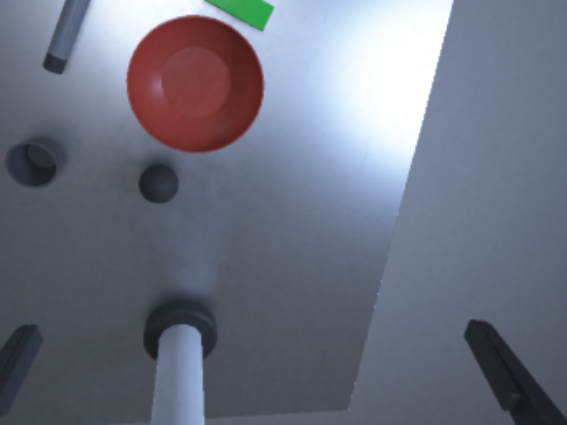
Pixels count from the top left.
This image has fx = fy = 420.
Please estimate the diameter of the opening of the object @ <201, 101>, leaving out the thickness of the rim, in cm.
~12.0cm
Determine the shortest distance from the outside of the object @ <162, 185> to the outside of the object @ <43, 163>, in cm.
~7.2cm
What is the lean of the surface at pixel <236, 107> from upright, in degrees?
~53°
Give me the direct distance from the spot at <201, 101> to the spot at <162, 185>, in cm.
~9.1cm
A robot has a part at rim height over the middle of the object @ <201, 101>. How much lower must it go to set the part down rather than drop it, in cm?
~2.9cm
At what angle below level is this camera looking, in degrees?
~60°
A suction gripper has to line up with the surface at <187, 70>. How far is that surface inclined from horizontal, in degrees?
~0°
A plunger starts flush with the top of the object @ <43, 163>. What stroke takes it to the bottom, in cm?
~3.4cm
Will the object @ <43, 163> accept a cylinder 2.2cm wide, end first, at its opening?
yes
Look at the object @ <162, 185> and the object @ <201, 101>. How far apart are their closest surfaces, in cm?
~2.6cm
